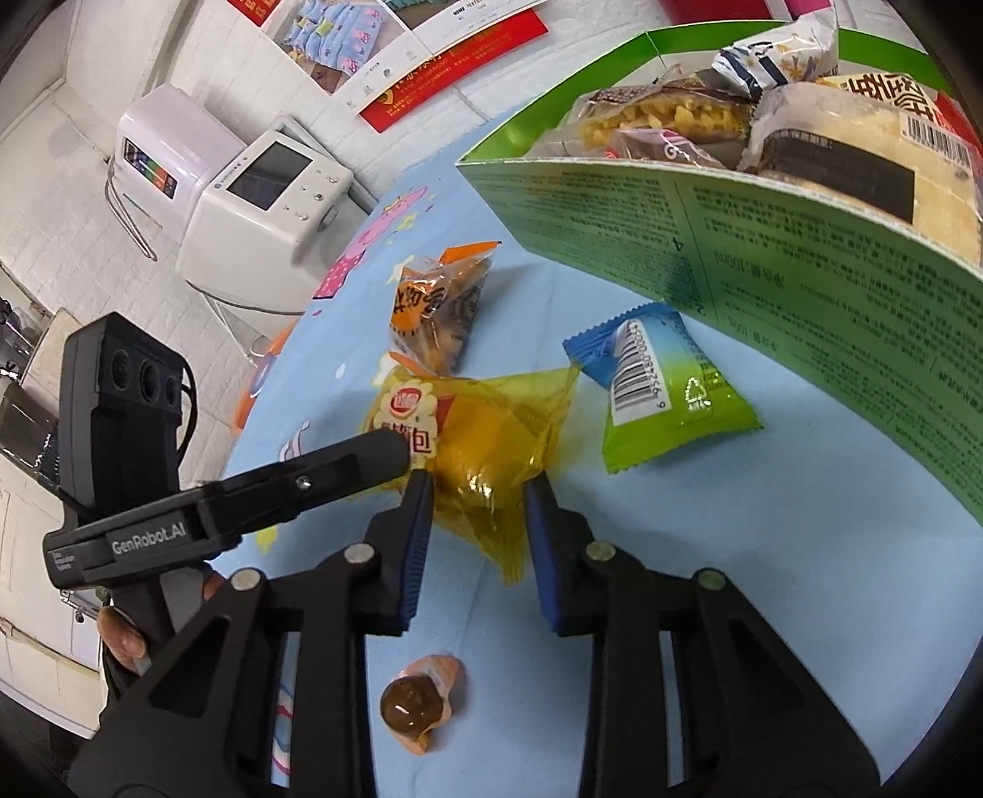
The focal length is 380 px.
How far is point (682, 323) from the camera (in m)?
0.119
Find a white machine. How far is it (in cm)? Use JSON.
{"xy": [245, 203], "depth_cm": 50.3}
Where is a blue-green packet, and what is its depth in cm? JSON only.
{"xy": [657, 386], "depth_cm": 9.8}
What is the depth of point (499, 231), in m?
0.254
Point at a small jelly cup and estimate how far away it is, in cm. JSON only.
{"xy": [415, 705], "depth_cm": 9.8}
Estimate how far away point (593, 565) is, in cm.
7.2
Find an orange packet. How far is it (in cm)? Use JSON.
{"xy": [436, 313], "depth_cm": 18.3}
